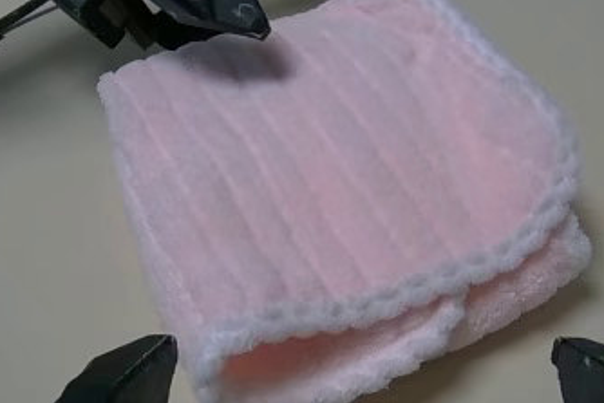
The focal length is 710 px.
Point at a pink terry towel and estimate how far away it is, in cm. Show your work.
Position in the image: (351, 185)
Opposite edges: (145, 264), (565, 122)
Size in the image = sqrt((565 - 145)**2 + (264 - 122)**2) = 443 px
Real size ~ 14.0 cm
Distance = focal length * real size / size in the image = 710 * 14.0 / 443 = 22.4 cm
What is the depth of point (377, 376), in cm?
19.8
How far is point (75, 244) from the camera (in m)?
0.262
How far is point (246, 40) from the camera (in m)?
0.281
